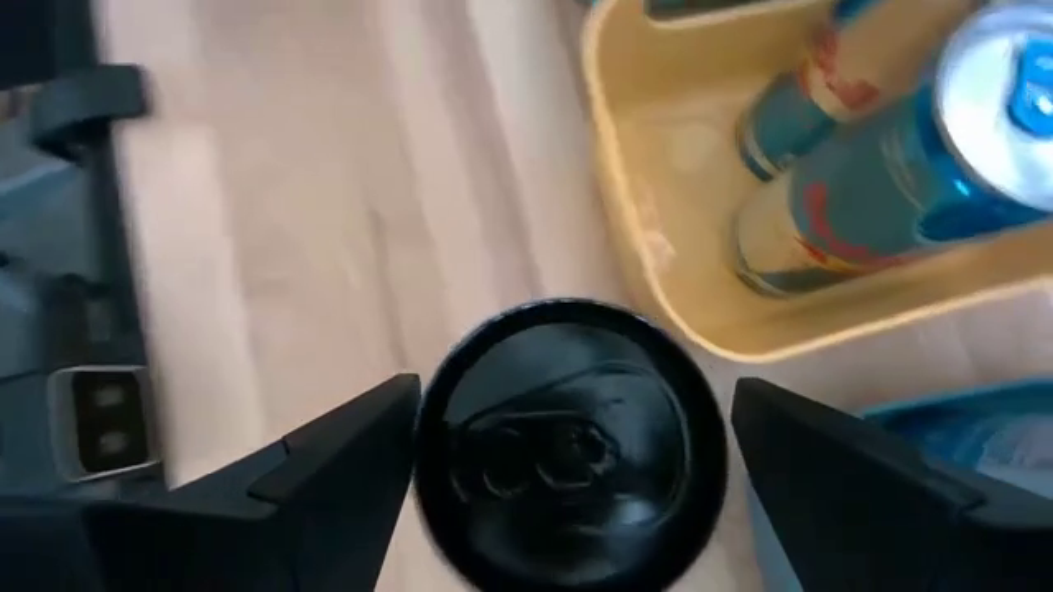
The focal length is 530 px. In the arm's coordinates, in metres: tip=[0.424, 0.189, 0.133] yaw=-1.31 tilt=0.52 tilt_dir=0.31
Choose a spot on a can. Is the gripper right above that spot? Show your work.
Can: at (930, 178)
Spot straight below the gripper: (576, 390)
Offset right in the picture ≈ 0.090 m
Offset up in the picture ≈ 0.050 m
Picture right, in the arm's axes = (cos(yaw), sin(yaw)) = (cos(-1.31), sin(-1.31)) = (0.258, -0.966)
Picture up, in the arm's axes = (-sin(yaw), cos(yaw)) = (0.966, 0.258)
Move = offset right × picture right + offset up × picture up = 0.090 × (0.258, -0.966) + 0.050 × (0.966, 0.258) = (0.072, -0.074) m
New position = tip + move = (0.424, 0.189) + (0.072, -0.074) = (0.496, 0.115) m
Length of the move = √(0.072² + (-0.074)²) = 0.103 m
Lined up (within 0.02 m)? 0.103 ≥ 0.02, so no
